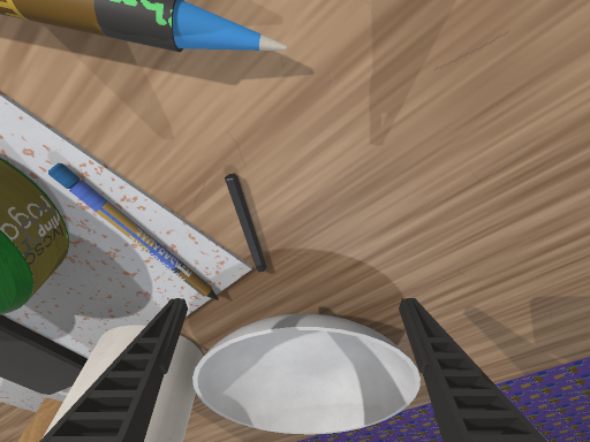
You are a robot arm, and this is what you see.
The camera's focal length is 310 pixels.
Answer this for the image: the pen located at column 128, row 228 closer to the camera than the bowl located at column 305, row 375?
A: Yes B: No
A: Yes
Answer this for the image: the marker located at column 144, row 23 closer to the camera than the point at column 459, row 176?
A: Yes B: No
A: Yes
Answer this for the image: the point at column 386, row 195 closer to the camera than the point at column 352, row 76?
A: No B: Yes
A: No
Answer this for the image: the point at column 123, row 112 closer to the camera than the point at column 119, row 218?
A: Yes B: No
A: Yes
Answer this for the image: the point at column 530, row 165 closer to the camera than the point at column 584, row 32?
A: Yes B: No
B: No
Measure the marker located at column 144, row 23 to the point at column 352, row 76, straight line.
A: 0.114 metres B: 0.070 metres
B: 0.070 metres
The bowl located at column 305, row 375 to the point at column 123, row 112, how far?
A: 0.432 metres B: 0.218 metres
B: 0.218 metres
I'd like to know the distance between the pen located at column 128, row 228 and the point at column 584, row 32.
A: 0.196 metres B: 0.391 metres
A: 0.196 metres
